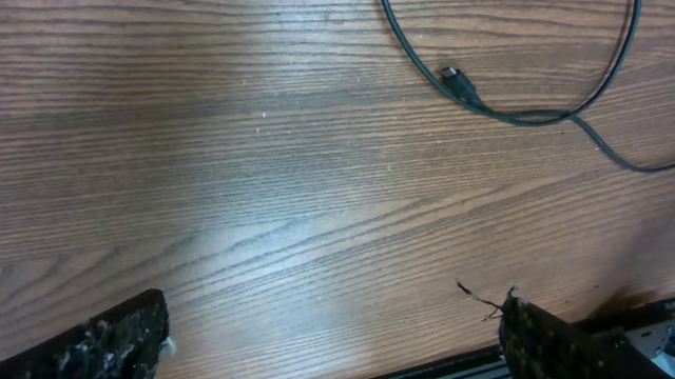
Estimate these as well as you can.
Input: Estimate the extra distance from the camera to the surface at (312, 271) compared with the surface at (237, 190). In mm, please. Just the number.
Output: 45
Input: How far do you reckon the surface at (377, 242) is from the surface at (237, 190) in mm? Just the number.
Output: 119
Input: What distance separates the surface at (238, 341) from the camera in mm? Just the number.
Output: 291
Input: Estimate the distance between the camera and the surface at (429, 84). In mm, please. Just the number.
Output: 235
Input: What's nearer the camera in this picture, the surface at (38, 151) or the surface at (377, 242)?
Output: surface at (38, 151)
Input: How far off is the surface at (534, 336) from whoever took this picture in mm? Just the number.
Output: 80
